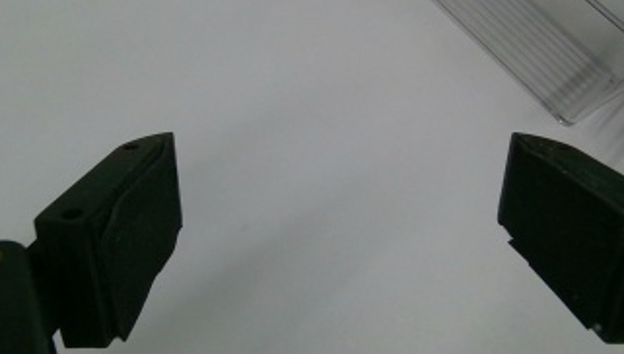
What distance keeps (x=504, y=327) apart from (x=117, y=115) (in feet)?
0.733

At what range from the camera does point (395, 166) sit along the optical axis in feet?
0.797

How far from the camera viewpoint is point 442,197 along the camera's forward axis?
242mm

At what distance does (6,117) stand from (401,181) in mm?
201

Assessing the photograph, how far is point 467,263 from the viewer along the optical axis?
0.745 feet

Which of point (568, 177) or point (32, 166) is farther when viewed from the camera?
point (32, 166)

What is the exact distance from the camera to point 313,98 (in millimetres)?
250

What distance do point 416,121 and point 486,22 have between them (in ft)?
0.425

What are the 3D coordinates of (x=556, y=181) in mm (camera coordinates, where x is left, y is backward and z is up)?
(-48, -83, -1)

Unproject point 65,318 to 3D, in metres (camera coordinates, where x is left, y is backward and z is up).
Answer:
(0.042, -0.073, -0.024)

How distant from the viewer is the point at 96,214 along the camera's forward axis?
0.069 m

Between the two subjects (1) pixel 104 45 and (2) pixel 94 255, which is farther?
(1) pixel 104 45

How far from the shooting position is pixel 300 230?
0.691ft

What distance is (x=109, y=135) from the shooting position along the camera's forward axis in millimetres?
206

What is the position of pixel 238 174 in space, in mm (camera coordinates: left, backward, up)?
(37, -215, 2)

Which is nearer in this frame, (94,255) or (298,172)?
(94,255)

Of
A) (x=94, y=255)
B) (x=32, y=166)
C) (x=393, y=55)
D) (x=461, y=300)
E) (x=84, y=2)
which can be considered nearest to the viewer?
(x=94, y=255)

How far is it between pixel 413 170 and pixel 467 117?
0.211 ft

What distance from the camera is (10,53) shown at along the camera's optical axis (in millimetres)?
211

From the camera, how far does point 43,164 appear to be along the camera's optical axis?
0.192 meters

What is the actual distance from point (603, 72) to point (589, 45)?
4.7 centimetres

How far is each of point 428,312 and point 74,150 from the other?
18.7 centimetres

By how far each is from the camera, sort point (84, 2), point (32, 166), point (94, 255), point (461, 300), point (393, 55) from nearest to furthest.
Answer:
point (94, 255) → point (32, 166) → point (461, 300) → point (84, 2) → point (393, 55)
